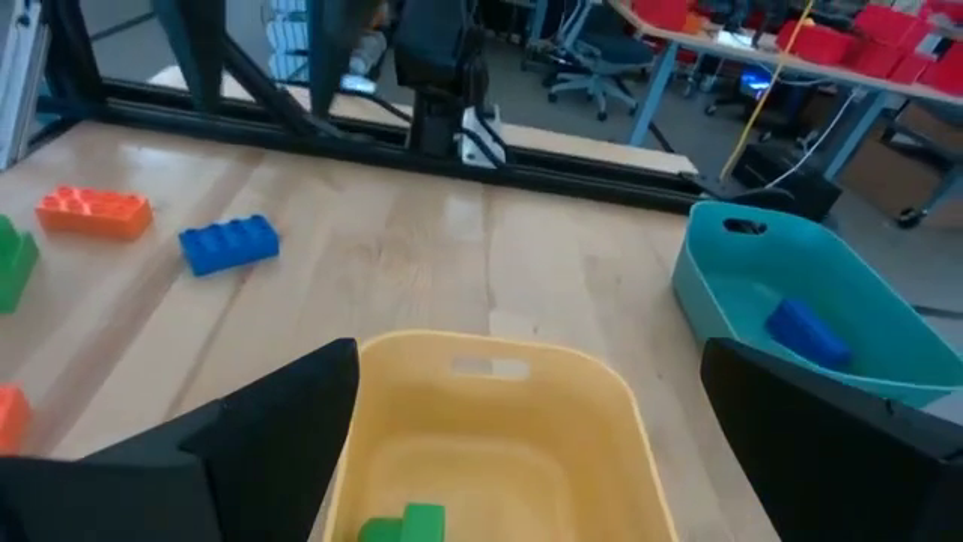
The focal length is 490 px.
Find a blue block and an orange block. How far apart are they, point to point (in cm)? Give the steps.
Blue block: pixel (226, 246), depth ≈ 35.2 cm
Orange block: pixel (101, 213), depth ≈ 35.2 cm
Gap in the image plane ≈ 9.6 cm
Depth gap = 35.2 - 35.2 = 0.0 cm
Straight-line distance = sqrt(gap in the image plane^2 + depth gap^2) = sqrt(9.6^2 + 0.0^2) = 9.6 cm
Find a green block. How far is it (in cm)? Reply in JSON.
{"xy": [18, 246], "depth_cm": 31.0}
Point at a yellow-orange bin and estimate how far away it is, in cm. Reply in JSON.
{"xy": [497, 434], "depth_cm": 27.6}
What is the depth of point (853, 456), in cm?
6.7
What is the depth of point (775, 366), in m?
0.09
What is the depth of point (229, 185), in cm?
44.3
